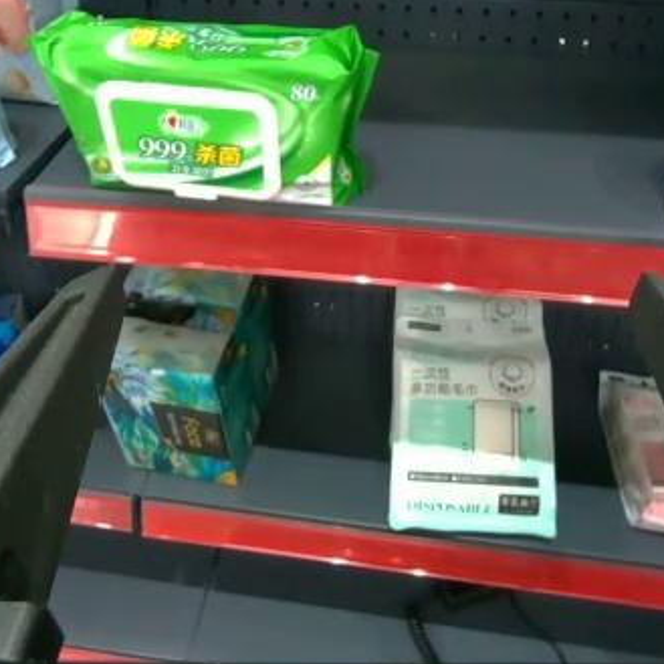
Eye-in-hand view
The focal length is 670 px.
Query: How broad is the green wipes pack at <208, 107>?
Result: 103 mm
Query: How long is the green wipes pack at <208, 107>, measured along its longest visible side?
Result: 181 mm
Query: Estimate depth: the green wipes pack at <208, 107>.
Result: 391 mm
